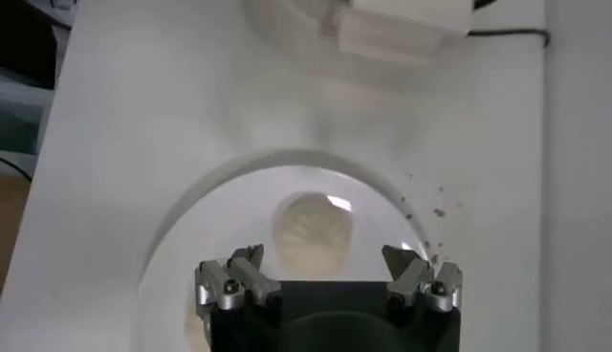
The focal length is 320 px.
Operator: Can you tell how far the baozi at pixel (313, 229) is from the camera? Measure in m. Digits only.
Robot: 0.348
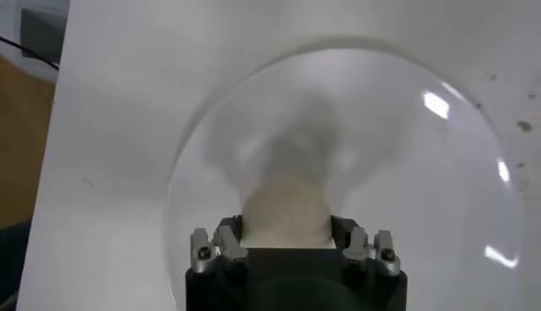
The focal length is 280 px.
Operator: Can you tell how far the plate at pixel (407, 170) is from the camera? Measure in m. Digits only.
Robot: 0.262
